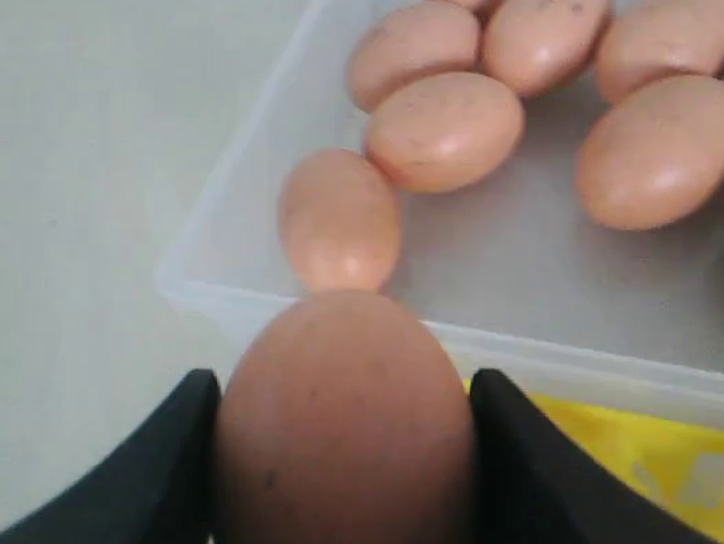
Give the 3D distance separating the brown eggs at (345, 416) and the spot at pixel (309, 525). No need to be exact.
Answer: Approximately 13 mm
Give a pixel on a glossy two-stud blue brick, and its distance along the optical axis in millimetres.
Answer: I can't spot any glossy two-stud blue brick.
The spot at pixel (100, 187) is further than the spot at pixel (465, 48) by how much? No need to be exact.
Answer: Approximately 60 mm
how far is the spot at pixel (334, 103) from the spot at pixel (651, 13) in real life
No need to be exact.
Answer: Approximately 122 mm
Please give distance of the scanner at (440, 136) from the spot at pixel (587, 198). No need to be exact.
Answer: I can't spot any scanner.
